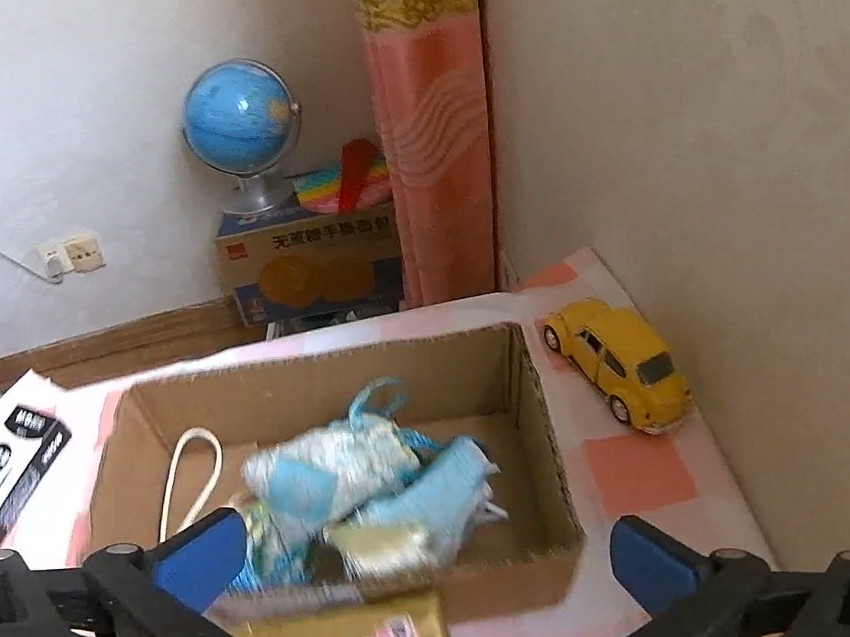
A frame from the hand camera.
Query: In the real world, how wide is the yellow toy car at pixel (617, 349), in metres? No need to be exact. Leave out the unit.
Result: 0.05
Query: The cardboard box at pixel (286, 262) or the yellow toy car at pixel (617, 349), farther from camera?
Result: cardboard box
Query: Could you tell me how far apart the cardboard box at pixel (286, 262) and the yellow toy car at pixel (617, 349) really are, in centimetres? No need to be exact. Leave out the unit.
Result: 78
